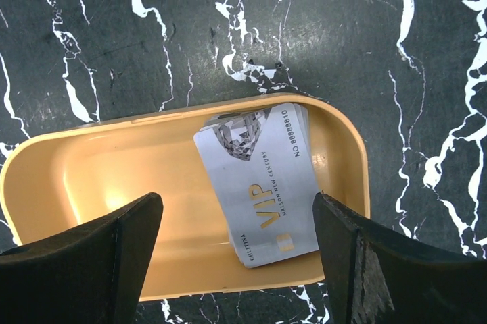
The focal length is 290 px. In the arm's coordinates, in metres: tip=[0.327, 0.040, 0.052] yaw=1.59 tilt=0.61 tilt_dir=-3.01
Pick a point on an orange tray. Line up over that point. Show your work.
Orange tray: pixel (80, 170)
Where the gripper would land: (237, 192)
Gap right in the picture ≈ -0.104 m
Gap up in the picture ≈ 0.004 m
Picture right, in the arm's axes = (cos(yaw), sin(yaw)) = (cos(1.59), sin(1.59)) = (-0.019, 1.000)
Picture up, in the arm's axes = (-sin(yaw), cos(yaw)) = (-1.000, -0.019)
Move = gap right · picture right + gap up · picture up = -0.104 · (-0.019, 1.000) + 0.004 · (-1.000, -0.019) = (-0.002, -0.104) m
Target = tip + move = (0.327, 0.040) + (-0.002, -0.104) = (0.325, -0.064) m
Length of the move = √((-0.002)² + (-0.104)²) = 0.104 m
Lined up before the move (within 0.02 m)? 0.104 ≥ 0.02, so no
